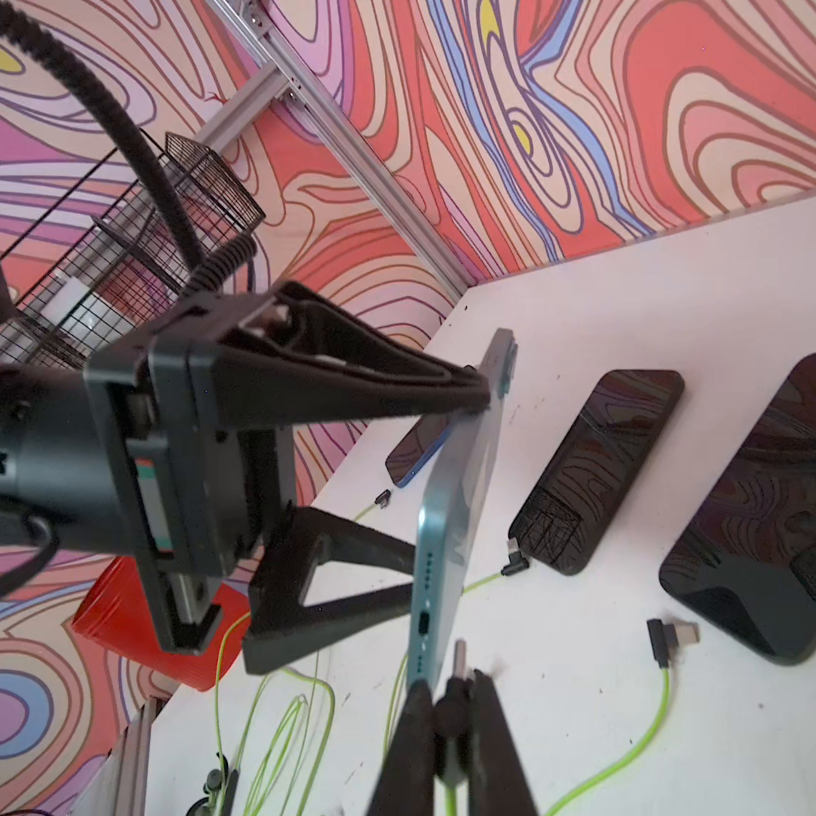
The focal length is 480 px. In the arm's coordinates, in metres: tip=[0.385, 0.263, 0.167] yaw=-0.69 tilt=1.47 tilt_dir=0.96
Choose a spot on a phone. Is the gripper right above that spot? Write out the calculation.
Phone: at (783, 535)
Spot straight below the gripper: (459, 704)
Error right in the picture ~ 0.077 m
Error up in the picture ~ 0.109 m
Picture right, in the arm's axes = (cos(yaw), sin(yaw)) = (cos(-0.69), sin(-0.69)) = (0.771, -0.637)
Picture up, in the arm's axes = (-sin(yaw), cos(yaw)) = (0.637, 0.771)
Move = error right * picture right + error up * picture up = 0.077 * (0.771, -0.637) + 0.109 * (0.637, 0.771) = (0.129, 0.035) m
Goal = tip + move = (0.385, 0.263) + (0.129, 0.035) = (0.514, 0.298) m
Length of the move = sqrt(0.129**2 + 0.035**2) = 0.134 m
Lined up (within 0.02 m)? 0.134 >= 0.02, so no
